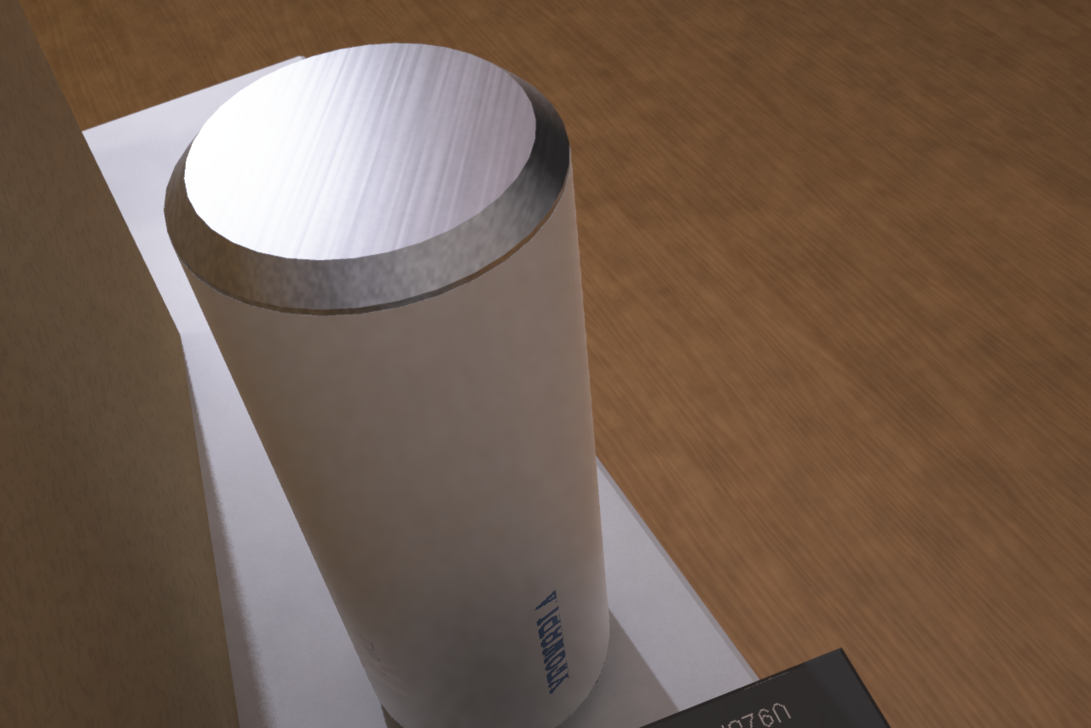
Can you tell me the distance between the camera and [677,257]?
1.518 metres

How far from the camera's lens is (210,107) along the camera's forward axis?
387 mm

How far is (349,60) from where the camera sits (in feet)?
0.497

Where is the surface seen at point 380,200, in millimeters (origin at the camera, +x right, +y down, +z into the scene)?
(-20, -20, 130)

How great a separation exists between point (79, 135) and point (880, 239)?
138.4cm

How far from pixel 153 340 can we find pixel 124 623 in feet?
0.369

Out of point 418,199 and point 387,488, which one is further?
point 387,488

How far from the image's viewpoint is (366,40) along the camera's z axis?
197.1 centimetres

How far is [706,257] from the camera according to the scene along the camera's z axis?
1513 mm

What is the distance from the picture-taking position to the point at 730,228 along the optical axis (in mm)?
1549

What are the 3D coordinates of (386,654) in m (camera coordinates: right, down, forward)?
(-0.028, 0.051, 0.192)

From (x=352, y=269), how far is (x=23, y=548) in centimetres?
5.7

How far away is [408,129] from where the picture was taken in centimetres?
13.9

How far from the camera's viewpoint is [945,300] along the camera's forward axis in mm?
1421

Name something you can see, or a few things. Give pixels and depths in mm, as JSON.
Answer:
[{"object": "can", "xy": [414, 365], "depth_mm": 132}]

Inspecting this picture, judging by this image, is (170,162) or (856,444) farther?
(856,444)

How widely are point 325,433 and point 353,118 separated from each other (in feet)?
0.136

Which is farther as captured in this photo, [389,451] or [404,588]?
[404,588]
